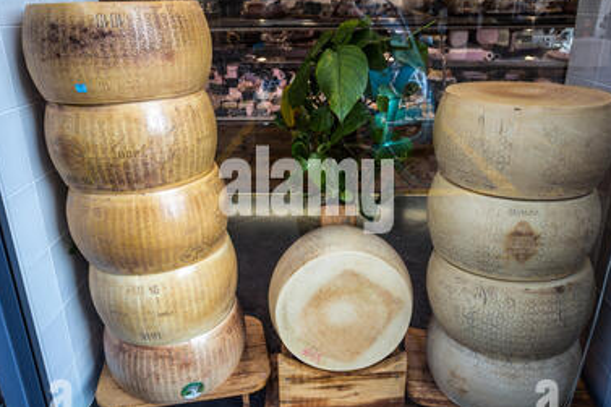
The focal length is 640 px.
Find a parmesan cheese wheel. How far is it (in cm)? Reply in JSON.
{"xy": [117, 51], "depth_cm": 146.7}
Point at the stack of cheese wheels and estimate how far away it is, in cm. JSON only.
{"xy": [143, 187], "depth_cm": 161.8}
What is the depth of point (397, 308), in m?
1.846
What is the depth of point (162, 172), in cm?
161.0
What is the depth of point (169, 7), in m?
1.508
